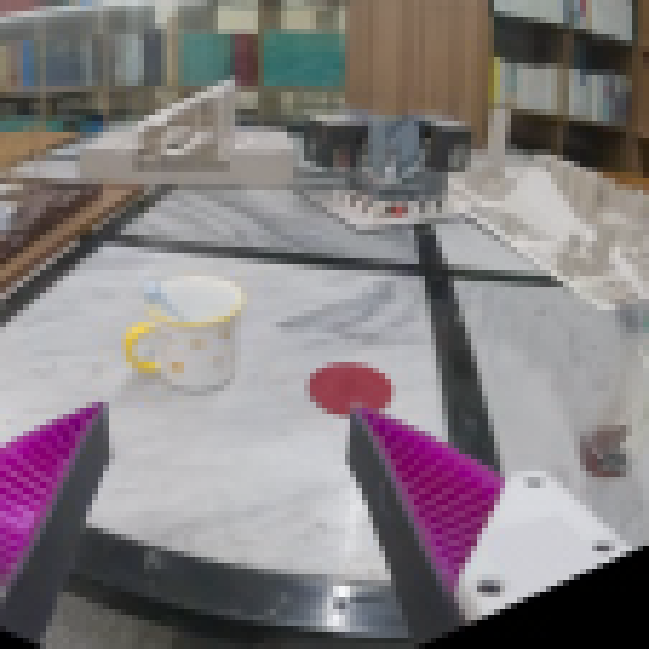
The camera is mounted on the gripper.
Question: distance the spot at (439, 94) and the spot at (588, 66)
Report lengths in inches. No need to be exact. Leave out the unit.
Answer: 45

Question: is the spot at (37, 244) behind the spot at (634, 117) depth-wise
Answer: no

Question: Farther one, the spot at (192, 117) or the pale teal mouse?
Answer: no pale teal mouse visible

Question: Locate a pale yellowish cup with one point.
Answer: (180, 330)

